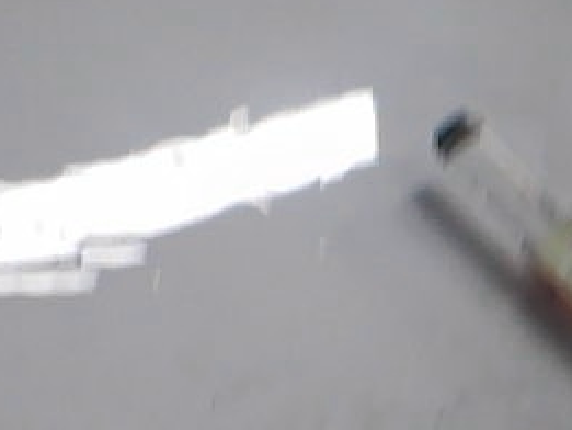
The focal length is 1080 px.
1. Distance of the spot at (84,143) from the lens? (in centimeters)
around 29.3 cm
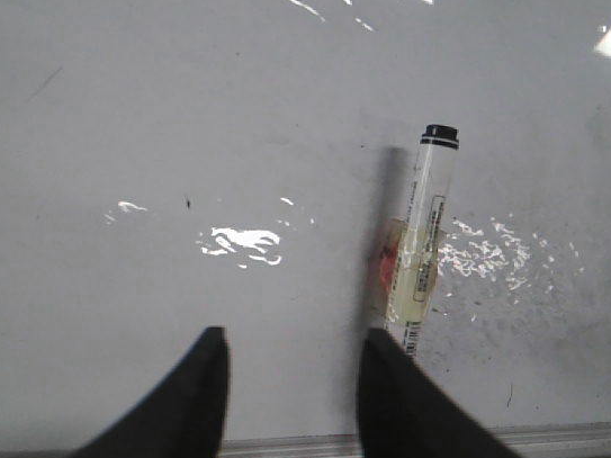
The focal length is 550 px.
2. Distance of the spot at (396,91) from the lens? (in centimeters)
around 24.3 cm
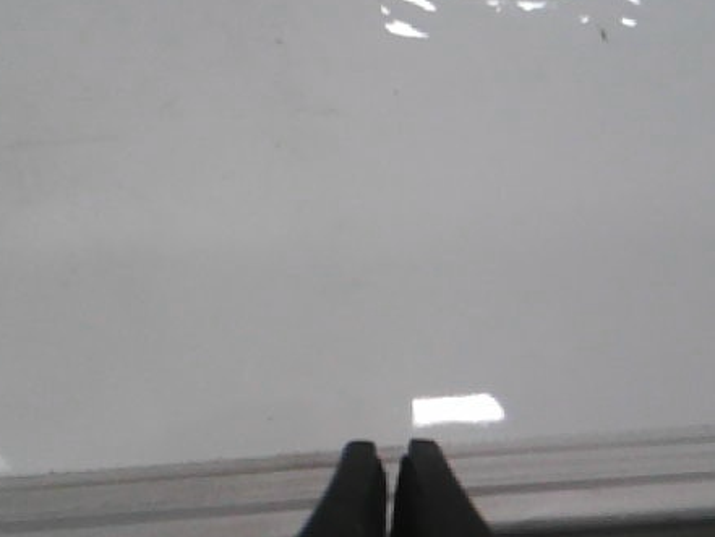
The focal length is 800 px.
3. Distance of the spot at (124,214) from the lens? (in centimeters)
around 18.9 cm
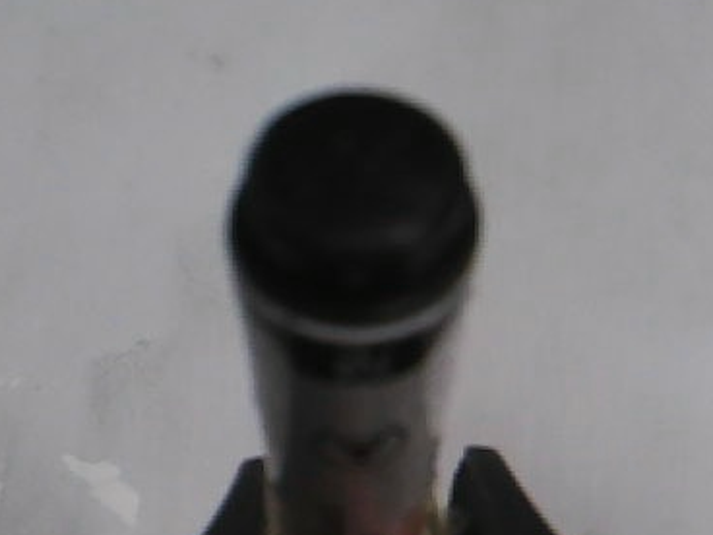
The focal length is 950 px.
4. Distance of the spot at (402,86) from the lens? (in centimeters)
around 26.2 cm
